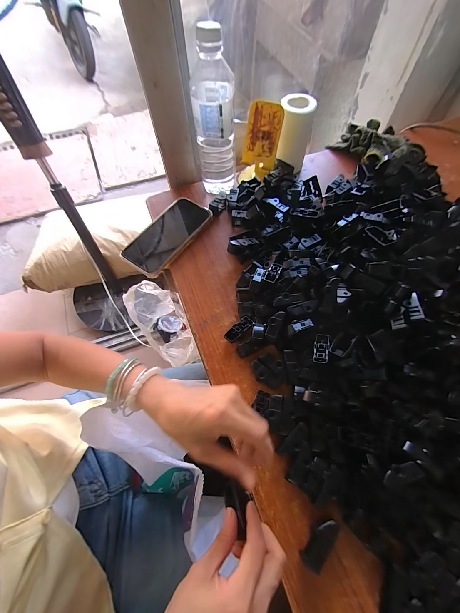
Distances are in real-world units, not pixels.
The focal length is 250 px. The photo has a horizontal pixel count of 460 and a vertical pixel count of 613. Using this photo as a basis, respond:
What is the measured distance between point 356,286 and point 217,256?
0.230 meters

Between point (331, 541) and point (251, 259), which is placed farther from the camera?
point (251, 259)

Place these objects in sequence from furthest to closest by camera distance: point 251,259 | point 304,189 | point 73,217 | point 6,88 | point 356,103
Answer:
point 356,103 → point 73,217 → point 6,88 → point 304,189 → point 251,259

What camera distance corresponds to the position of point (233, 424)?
206 millimetres

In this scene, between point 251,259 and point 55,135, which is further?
point 55,135

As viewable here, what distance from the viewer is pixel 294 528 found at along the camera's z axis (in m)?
0.245

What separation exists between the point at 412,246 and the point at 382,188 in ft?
0.479

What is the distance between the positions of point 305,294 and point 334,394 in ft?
0.465

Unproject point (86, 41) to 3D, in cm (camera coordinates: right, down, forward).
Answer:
(-95.8, -176.7, 190.6)

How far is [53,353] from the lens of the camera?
0.296 metres

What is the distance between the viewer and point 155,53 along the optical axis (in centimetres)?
46.7

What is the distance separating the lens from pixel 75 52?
78.22 inches

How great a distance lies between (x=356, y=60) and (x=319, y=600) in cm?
161.2

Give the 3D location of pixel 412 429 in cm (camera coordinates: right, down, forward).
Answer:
(21.3, 14.5, 26.4)

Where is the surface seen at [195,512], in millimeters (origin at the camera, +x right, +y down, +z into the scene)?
(-38, 231, 253)

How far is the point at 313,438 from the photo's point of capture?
0.276 meters

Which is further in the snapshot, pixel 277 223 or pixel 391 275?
pixel 277 223

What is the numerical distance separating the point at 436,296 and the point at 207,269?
344mm

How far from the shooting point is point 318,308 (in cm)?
33.7

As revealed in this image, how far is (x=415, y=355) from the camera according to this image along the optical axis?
0.303 meters

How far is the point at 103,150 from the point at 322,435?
1971mm

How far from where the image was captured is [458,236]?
404 mm

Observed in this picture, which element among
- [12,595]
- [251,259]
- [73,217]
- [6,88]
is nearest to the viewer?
[12,595]
